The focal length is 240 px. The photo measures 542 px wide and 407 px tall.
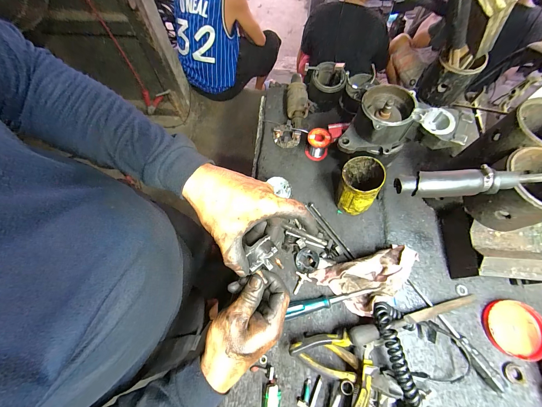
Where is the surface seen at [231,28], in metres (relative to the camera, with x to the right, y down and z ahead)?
(-0.198, -0.867, 1.206)

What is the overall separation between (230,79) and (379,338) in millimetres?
1392

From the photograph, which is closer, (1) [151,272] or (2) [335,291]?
(1) [151,272]

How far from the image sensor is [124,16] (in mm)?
943

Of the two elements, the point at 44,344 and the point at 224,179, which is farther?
the point at 224,179

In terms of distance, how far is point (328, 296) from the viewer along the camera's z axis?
0.45 meters

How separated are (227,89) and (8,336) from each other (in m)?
1.47

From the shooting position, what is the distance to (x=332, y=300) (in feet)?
1.45

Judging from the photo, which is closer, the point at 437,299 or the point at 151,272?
the point at 151,272

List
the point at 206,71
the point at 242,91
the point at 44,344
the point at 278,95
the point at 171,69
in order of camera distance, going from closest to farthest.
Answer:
the point at 44,344, the point at 278,95, the point at 171,69, the point at 206,71, the point at 242,91

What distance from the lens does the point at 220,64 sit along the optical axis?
1.29 metres

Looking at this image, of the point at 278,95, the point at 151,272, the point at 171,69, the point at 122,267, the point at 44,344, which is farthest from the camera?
the point at 171,69

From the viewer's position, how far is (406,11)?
1888 millimetres

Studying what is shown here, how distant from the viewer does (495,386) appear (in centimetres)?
37.1

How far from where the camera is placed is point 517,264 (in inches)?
14.88

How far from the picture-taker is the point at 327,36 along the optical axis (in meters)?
1.27

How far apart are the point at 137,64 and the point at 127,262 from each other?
3.992ft

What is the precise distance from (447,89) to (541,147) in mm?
214

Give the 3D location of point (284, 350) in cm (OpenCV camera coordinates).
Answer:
(2.3, 25.8, 42.7)

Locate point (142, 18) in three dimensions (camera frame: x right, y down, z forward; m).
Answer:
(-0.505, -0.725, 0.955)

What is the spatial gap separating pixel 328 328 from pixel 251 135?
1.37 metres

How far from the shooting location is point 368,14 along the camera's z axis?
3.648 feet

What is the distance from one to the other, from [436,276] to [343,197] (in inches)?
8.85
